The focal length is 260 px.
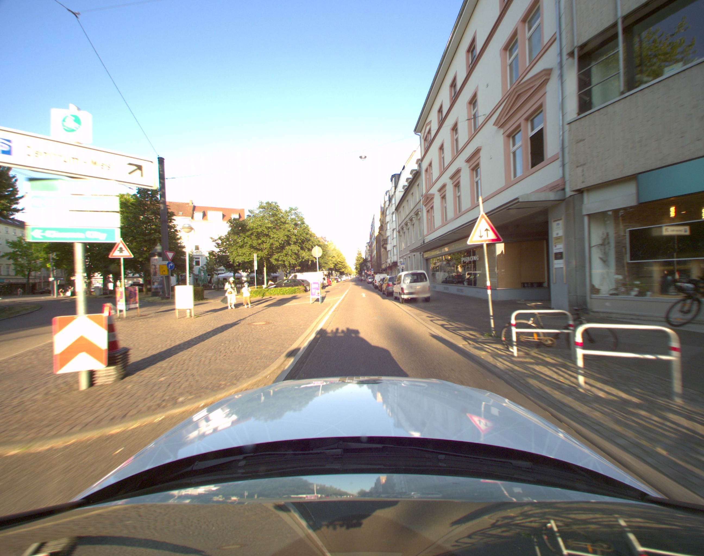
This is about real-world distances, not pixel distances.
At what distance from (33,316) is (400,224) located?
119 ft

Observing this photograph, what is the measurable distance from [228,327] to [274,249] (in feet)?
63.1

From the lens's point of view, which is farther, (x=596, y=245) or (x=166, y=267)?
(x=166, y=267)

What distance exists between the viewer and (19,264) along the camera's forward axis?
66.9 meters

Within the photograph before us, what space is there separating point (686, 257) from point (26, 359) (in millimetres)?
14279

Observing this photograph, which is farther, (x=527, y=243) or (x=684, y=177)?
(x=527, y=243)

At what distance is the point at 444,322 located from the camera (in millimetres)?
8626

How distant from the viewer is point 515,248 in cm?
1248

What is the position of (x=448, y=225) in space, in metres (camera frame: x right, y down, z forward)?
(6.66, -3.66, 19.12)

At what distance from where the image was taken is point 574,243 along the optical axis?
807 cm

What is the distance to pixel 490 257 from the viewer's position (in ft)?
43.6

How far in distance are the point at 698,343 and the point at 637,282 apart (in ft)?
8.70

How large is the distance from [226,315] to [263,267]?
24099 mm

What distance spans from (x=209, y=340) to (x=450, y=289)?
641 inches

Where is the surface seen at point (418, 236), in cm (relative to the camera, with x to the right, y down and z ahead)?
(663, -425, 2859)

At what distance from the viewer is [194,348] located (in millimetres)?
5743

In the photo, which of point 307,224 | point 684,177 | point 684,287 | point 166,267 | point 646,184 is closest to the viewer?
point 684,287

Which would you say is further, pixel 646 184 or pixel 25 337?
pixel 25 337

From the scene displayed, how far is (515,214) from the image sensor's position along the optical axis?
10100mm

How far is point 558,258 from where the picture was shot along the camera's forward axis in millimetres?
8728

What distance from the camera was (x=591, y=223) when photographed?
7.77m

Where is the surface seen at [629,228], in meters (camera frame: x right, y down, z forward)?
(7.91, -1.38, 7.65)

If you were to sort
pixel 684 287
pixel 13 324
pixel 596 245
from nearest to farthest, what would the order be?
pixel 684 287, pixel 596 245, pixel 13 324
